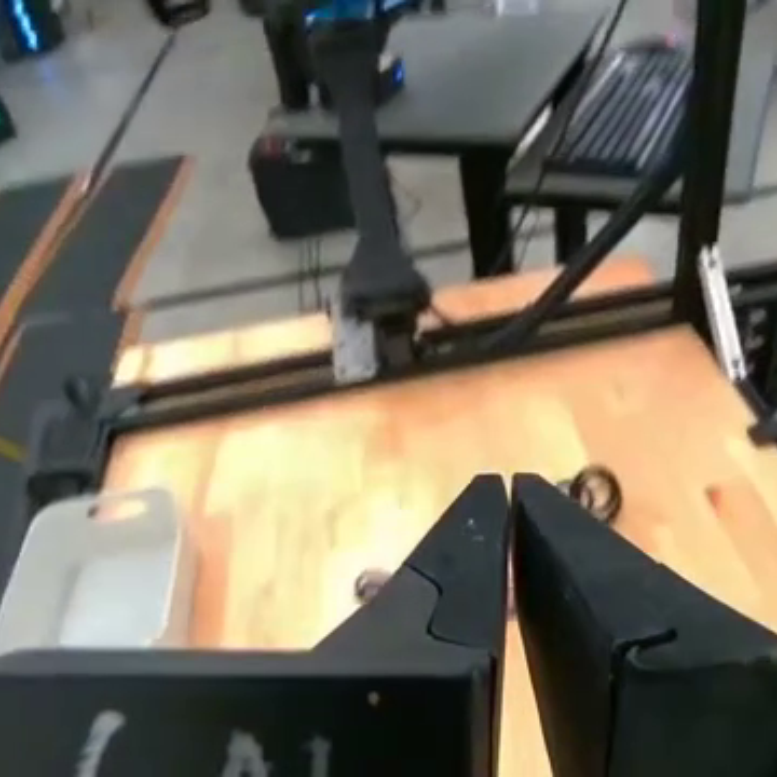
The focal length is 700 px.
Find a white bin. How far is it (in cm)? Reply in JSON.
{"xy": [100, 566], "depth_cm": 70.2}
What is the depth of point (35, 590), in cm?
62.0
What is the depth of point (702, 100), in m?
0.690
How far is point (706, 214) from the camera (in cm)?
77.5
